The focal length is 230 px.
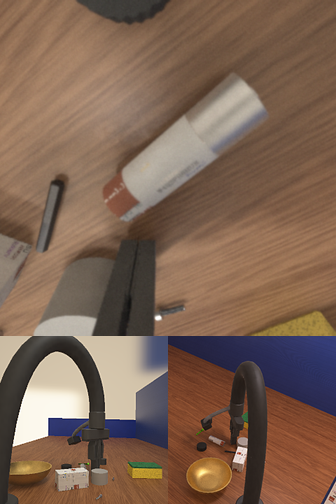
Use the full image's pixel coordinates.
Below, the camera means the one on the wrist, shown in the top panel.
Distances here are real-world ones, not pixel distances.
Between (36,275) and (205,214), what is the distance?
11.4 cm

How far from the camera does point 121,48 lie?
3.31 inches

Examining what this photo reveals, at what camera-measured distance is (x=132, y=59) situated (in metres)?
0.09

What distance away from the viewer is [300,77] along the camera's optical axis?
8.7 cm

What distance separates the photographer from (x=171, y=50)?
0.08 m

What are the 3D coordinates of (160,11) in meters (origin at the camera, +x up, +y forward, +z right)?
(0.054, 0.078, -0.003)

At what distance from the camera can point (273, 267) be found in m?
0.14

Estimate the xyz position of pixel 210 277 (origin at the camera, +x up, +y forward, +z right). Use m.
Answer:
(-0.070, 0.142, 0.027)

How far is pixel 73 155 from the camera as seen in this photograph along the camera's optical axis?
0.10 metres

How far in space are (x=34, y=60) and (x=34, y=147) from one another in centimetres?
3.7

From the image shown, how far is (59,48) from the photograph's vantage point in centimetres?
8.5

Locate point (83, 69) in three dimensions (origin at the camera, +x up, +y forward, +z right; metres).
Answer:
(0.038, 0.088, -0.033)

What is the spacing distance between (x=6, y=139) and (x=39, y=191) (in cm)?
2.8

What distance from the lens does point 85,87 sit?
0.298 feet

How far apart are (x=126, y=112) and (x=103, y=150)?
0.02 meters

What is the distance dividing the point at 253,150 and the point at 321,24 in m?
0.05

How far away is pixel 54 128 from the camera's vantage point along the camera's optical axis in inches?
3.90
